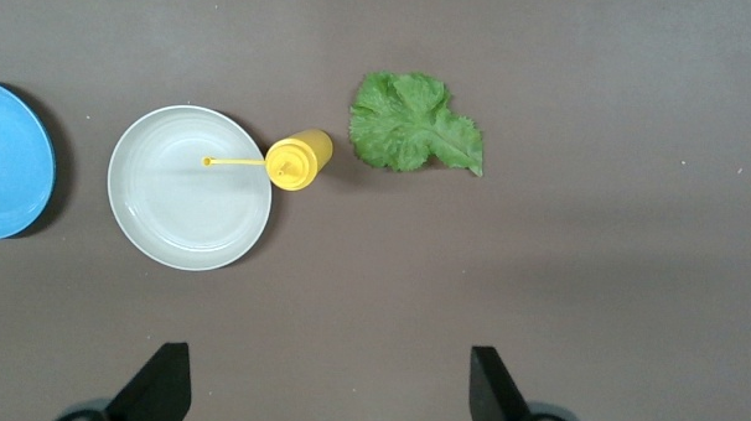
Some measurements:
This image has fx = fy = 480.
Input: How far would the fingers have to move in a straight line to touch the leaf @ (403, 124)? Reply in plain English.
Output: The gap from the gripper tips to the leaf @ (403, 124) is around 407 millimeters.
